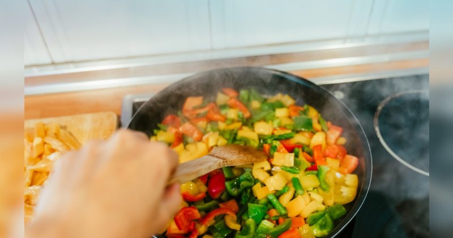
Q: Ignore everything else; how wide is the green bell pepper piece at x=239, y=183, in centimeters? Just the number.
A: 1.7
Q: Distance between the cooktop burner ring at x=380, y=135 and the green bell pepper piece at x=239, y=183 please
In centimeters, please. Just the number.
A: 20.7
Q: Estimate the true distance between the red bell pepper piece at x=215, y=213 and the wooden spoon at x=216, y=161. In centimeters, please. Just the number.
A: 7.8
